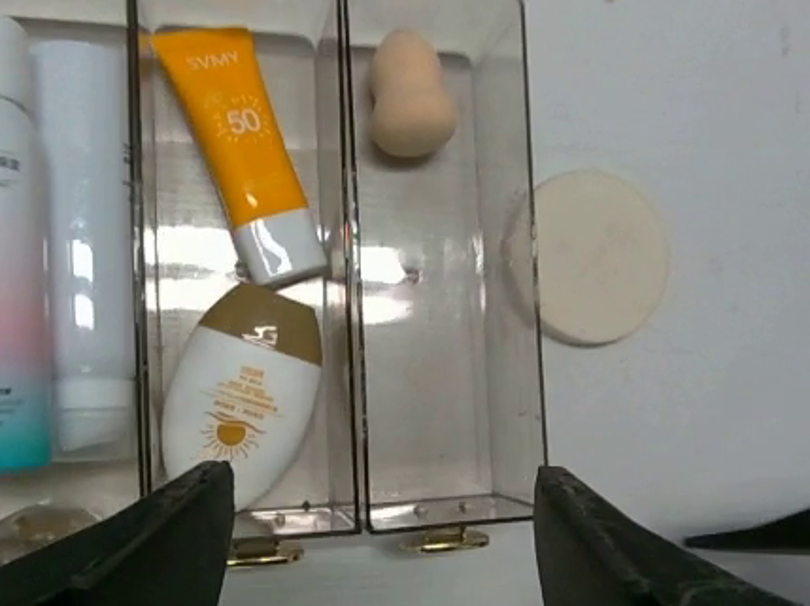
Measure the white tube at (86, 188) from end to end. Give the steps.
Physical span ≈ 15.9 cm
Opposite edges: (78, 42), (103, 457)
Apparent span = √((103 − 78)² + (457 − 42)²) = 416 px
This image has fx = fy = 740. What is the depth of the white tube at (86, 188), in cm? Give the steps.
Distance = focal length × physical span / apparent span = 740 × 15.9 / 416 = 28.3 cm
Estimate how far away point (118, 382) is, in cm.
28.7
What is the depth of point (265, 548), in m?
0.301
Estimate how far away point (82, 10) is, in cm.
31.6
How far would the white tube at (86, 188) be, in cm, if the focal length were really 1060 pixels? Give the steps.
Distance = focal length × physical span / apparent span = 1060 × 15.9 / 416 = 40.5 cm
